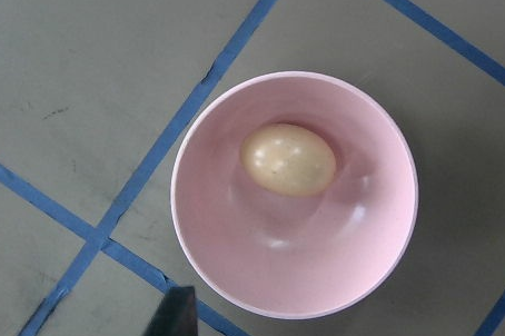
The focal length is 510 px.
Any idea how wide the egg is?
Approximately 5.9cm.

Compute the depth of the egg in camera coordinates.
Roughly 31.0cm.

